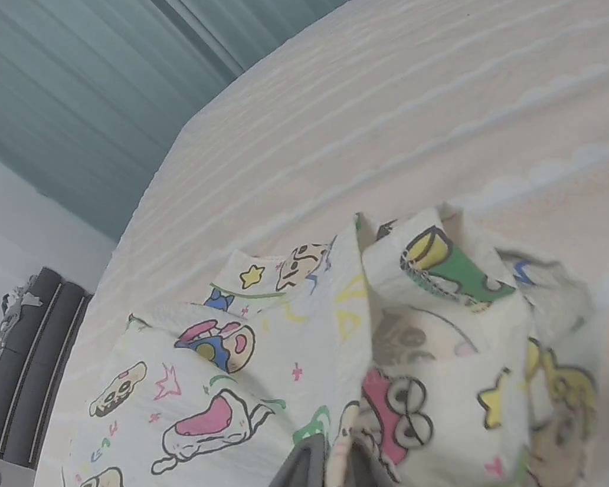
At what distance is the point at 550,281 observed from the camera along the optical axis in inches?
3.57

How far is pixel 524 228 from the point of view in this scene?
132 millimetres

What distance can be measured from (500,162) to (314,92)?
1.164 ft

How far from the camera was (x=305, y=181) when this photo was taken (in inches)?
11.49

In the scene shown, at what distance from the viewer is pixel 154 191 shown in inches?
32.09

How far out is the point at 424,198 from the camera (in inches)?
7.29

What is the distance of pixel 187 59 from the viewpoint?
55.00 inches

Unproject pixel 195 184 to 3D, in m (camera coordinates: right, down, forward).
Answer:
(-0.200, -0.111, 0.548)

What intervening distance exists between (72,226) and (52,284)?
466 mm

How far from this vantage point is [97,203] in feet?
6.39

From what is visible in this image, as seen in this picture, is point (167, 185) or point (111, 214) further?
point (111, 214)

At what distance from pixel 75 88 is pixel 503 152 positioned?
203.4 cm

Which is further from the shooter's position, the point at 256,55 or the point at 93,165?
the point at 93,165

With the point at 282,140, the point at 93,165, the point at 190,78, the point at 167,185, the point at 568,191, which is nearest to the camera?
the point at 568,191

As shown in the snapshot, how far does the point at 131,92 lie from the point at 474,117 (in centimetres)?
182.3

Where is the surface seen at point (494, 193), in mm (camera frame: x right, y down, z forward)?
(107, -31, 155)

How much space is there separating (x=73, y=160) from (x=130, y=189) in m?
0.43

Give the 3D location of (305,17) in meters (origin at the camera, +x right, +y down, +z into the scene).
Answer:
(-0.005, -1.056, 1.272)

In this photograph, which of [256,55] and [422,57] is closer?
[422,57]

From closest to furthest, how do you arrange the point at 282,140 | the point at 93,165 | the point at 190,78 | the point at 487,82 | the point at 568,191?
the point at 568,191
the point at 487,82
the point at 282,140
the point at 190,78
the point at 93,165

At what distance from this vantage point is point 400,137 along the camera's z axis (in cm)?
24.4

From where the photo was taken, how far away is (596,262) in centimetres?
10.0

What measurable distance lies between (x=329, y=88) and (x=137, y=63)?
1495mm
